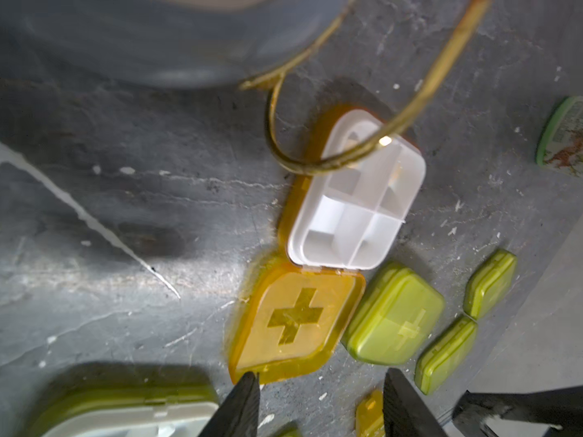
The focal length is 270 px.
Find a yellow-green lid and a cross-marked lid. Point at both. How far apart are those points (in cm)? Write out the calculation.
Yellow-green lid: pixel (489, 284), depth: about 30.0 cm
Cross-marked lid: pixel (402, 307), depth: about 18.7 cm
Gap across the image: about 13.0 cm
Depth gap = 30.0 - 18.7 = 11.3 cm
Total distance = sqrt(gap across the image^2 + depth gap^2) = sqrt(13.0^2 + 11.3^2) = 17.2 cm
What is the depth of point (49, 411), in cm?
9.7
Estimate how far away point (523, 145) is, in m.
0.238
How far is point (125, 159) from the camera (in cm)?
8.0
